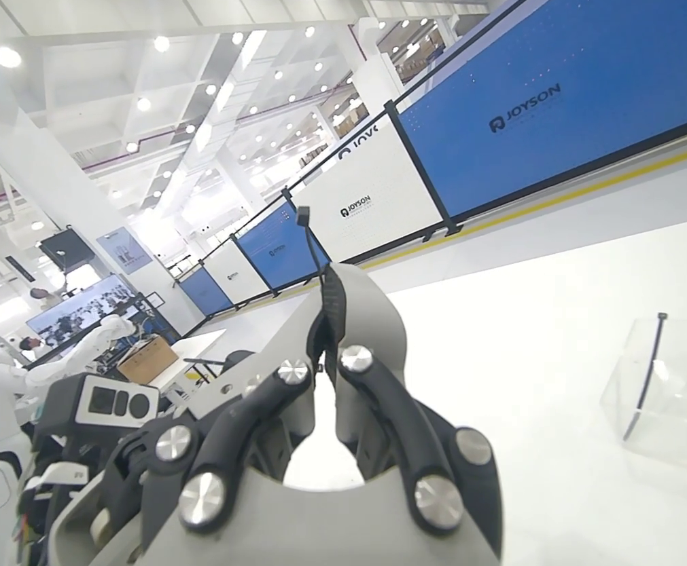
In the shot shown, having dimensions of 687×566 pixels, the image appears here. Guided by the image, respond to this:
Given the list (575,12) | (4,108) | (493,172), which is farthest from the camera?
(4,108)

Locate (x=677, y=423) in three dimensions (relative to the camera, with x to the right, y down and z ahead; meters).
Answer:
(0.229, 0.097, 0.217)

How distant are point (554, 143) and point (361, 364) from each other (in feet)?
7.996

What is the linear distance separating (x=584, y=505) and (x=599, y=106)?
90.30 inches

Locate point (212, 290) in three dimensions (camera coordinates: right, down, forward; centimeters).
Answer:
(-219.5, 13.8, 505.2)

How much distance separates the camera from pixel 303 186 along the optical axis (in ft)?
10.184

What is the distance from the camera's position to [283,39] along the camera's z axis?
17.157 ft

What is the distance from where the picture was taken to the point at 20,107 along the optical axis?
13.382 ft

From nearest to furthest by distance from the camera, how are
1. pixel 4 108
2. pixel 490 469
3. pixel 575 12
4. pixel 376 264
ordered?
pixel 490 469, pixel 575 12, pixel 376 264, pixel 4 108

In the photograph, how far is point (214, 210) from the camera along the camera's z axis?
5.914 metres

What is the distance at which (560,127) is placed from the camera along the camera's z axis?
1.906m

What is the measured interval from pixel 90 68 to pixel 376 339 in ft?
20.735

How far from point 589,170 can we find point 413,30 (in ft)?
16.909

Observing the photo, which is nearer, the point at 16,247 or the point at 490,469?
the point at 490,469

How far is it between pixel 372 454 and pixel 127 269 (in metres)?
5.834

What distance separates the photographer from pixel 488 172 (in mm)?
2226

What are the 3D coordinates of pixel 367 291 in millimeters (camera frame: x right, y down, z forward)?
(9, 3, 106)

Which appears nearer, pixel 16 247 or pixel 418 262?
pixel 418 262

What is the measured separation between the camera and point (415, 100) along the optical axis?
2251 mm

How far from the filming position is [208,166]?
18.777 feet

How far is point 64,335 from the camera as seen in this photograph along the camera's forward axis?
3.825m

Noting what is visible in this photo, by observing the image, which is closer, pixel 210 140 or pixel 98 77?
pixel 98 77

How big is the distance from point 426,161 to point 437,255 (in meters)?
0.724
